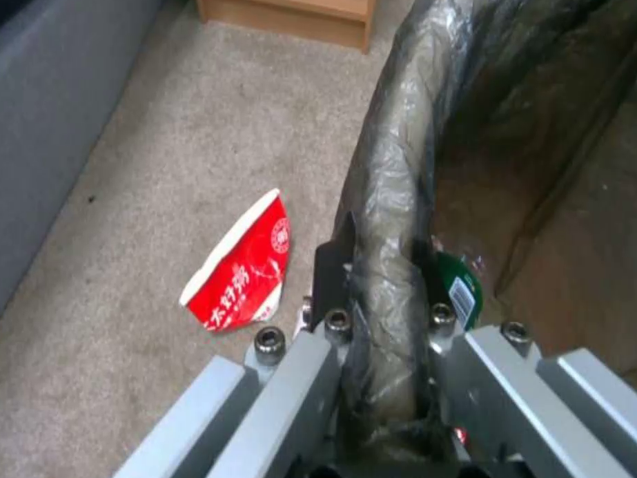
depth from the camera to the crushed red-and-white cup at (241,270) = 0.448 m
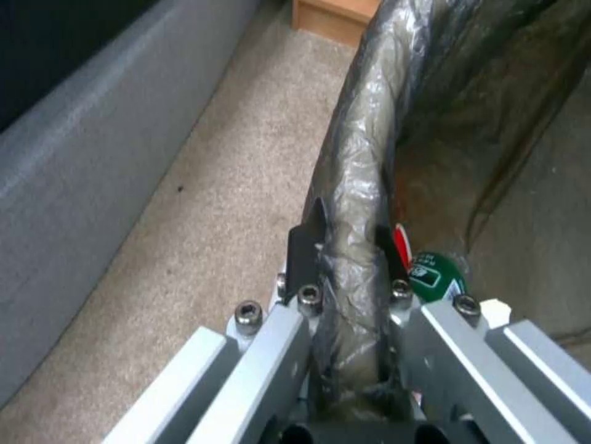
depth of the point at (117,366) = 0.377 m
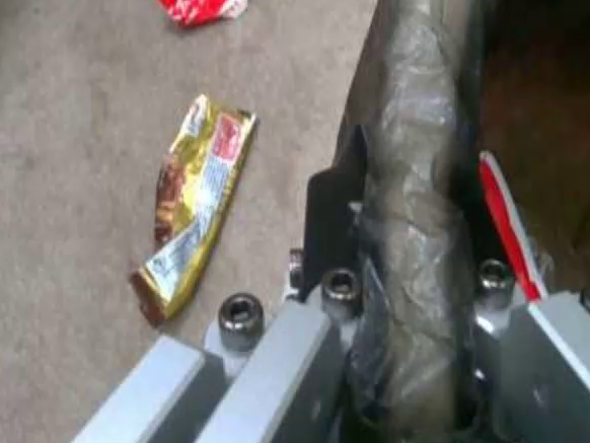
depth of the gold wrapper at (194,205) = 0.486 m
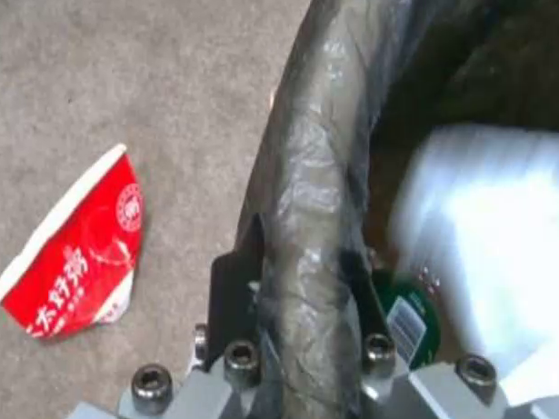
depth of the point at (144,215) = 0.509 m
